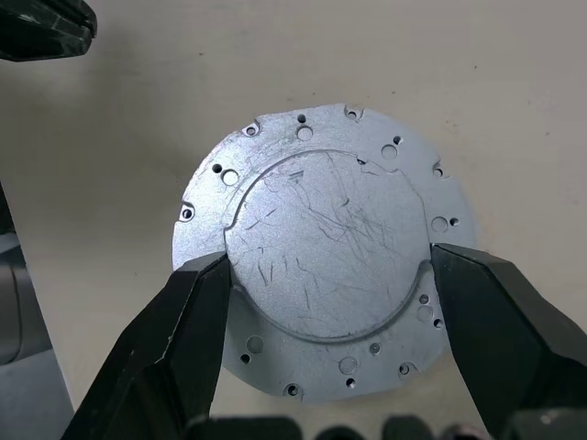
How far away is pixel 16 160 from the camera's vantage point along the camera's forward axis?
0.132 meters

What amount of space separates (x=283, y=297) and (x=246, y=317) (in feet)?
0.039

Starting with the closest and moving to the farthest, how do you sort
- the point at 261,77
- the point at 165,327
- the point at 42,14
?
the point at 165,327
the point at 42,14
the point at 261,77

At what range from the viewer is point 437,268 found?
0.096 meters

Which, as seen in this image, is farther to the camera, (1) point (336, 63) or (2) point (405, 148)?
(1) point (336, 63)

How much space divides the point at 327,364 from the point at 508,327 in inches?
1.80

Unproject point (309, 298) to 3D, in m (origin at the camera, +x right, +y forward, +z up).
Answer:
(0.006, 0.097, -0.021)

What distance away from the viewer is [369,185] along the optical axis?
0.336 ft

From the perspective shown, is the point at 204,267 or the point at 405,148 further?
the point at 405,148

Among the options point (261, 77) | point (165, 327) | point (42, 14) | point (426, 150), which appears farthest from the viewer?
point (261, 77)

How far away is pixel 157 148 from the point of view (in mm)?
135

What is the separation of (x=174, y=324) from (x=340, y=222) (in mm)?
53

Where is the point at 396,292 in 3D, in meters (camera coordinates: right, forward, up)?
(0.029, 0.098, -0.020)

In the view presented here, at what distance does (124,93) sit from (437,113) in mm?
120

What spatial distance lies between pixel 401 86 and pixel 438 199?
0.060 metres

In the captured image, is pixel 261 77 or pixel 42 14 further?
pixel 261 77

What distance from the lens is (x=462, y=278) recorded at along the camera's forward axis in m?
0.085

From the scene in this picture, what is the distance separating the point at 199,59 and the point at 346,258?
0.322 feet

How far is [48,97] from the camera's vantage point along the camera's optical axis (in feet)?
0.439

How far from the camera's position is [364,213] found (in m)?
0.101

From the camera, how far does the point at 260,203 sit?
0.102 m

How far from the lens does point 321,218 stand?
3.94 inches

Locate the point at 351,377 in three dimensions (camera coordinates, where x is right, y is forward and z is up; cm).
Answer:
(1.7, 9.6, -4.2)
